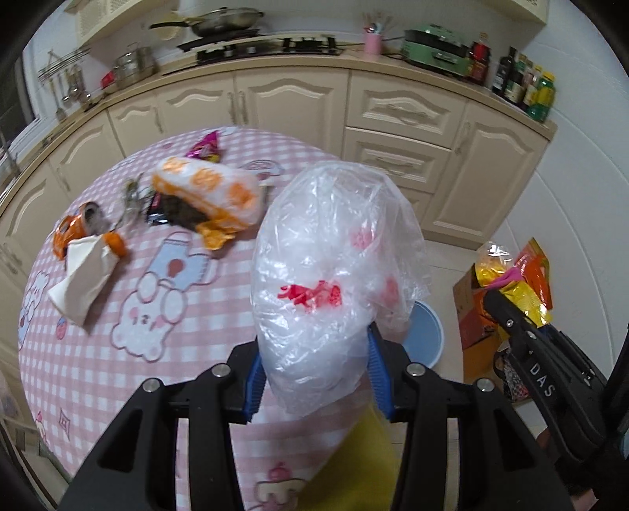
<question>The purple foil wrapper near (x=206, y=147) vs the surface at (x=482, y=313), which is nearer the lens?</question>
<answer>the purple foil wrapper near (x=206, y=147)</answer>
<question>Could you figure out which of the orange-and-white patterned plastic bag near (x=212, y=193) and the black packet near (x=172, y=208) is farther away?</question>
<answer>the black packet</answer>
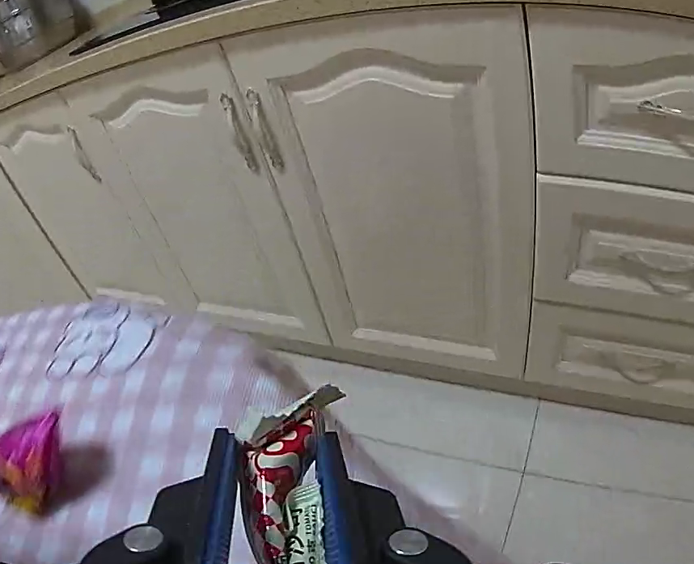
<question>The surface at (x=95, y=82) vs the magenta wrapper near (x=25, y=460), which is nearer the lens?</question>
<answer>the magenta wrapper near (x=25, y=460)</answer>
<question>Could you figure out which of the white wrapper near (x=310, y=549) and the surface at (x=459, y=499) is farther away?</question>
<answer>the surface at (x=459, y=499)</answer>
